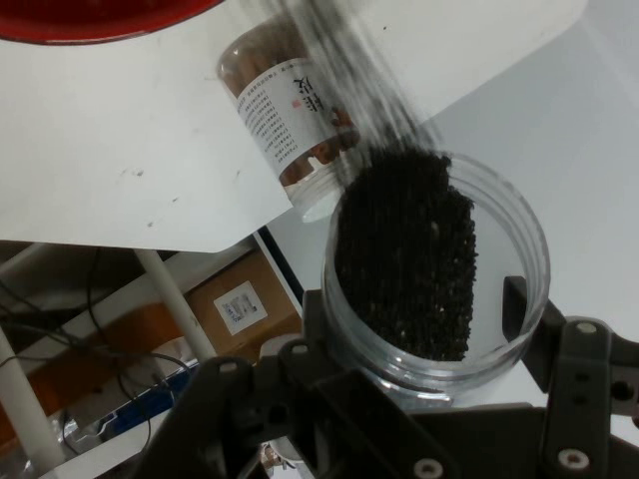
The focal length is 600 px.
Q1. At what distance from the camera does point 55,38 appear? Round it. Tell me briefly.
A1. The camera sees point 55,38 at a depth of 21 cm.

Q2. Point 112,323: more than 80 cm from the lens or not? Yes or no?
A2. yes

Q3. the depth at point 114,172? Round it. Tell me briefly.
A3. From the viewpoint of this photo, point 114,172 is 46 cm away.

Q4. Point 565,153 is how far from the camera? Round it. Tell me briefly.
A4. The z-distance from the camera to point 565,153 is 94 cm.

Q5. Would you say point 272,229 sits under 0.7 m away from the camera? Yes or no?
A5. no

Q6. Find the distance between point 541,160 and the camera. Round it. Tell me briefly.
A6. In this image, the depth of point 541,160 is roughly 95 cm.

